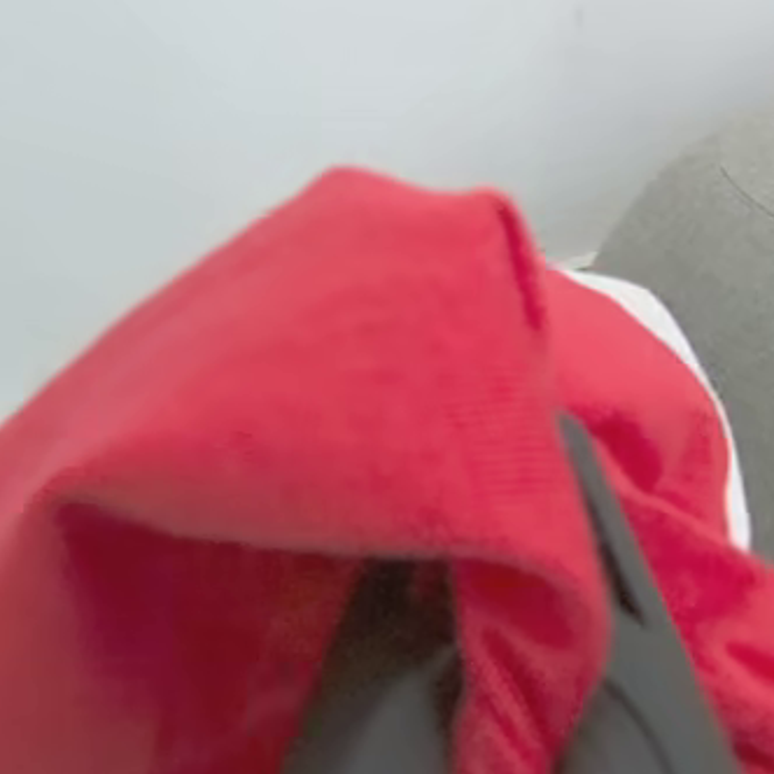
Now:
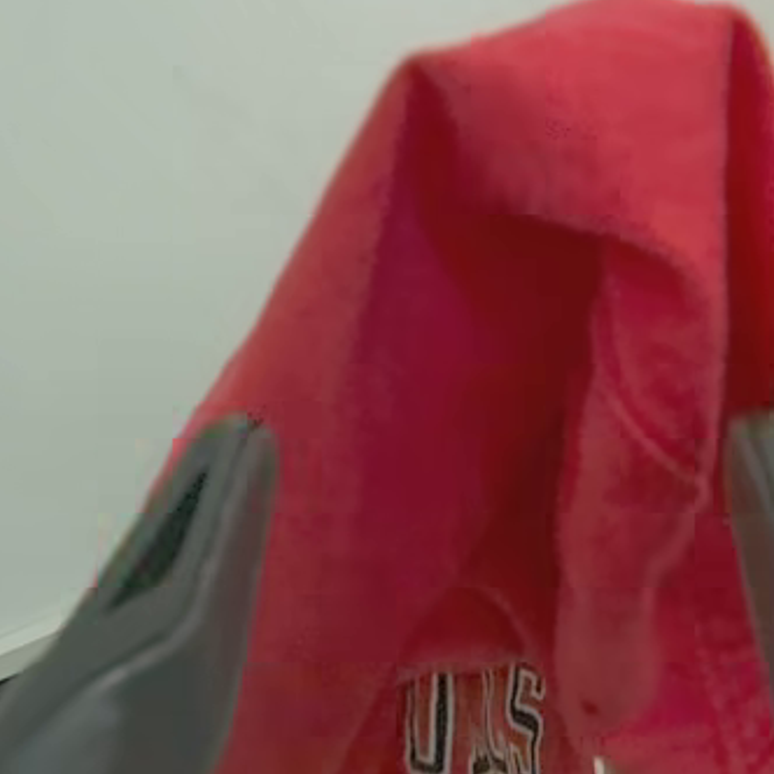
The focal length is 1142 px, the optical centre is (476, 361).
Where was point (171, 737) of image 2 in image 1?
on the gripper
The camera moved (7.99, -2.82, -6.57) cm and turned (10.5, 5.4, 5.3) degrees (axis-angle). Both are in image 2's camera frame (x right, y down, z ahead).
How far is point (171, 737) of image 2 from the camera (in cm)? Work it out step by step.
Same point in image 1: it moves with the camera, so can't triangulate
Depth by eye ≈ 8.2 cm
